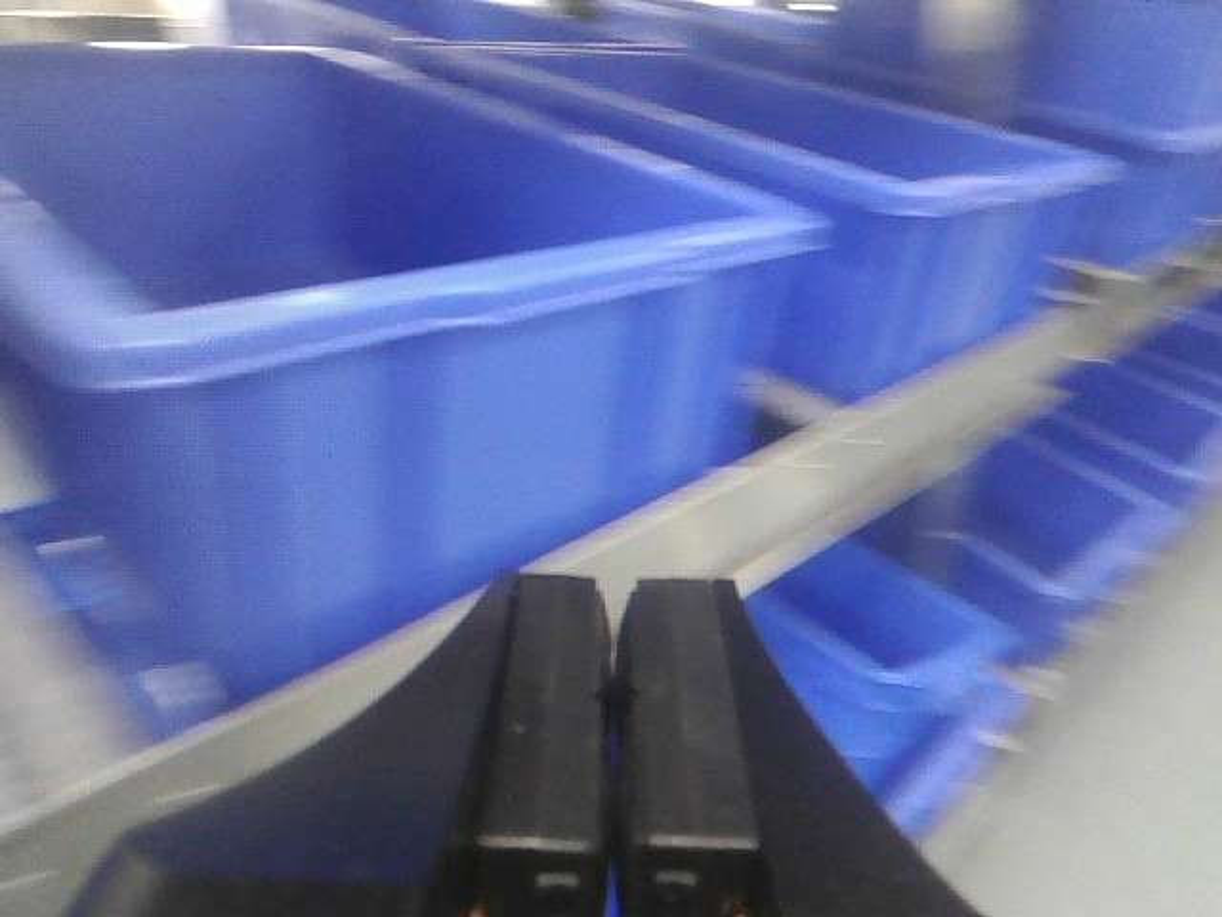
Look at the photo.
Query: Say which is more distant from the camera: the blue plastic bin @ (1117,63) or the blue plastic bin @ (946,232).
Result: the blue plastic bin @ (1117,63)
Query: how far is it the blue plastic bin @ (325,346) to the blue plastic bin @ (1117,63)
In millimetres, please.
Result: 892 mm
